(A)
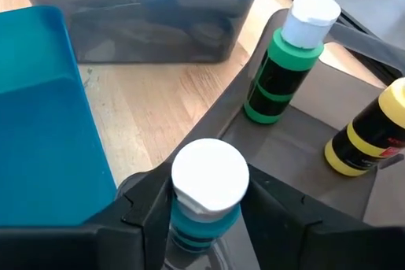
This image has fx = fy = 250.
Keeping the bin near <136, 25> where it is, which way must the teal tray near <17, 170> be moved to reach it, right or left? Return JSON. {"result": "right"}
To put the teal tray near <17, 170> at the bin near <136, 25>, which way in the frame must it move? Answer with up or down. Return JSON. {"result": "up"}
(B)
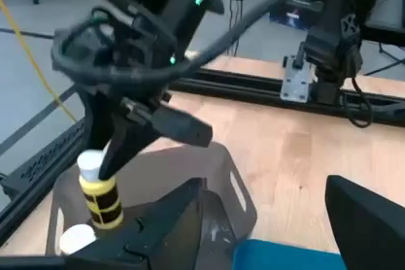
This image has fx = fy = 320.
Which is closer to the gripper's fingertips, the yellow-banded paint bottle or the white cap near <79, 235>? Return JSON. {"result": "white cap"}
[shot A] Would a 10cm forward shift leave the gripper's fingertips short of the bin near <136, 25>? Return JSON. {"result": true}
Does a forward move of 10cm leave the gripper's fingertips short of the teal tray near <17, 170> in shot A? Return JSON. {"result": false}
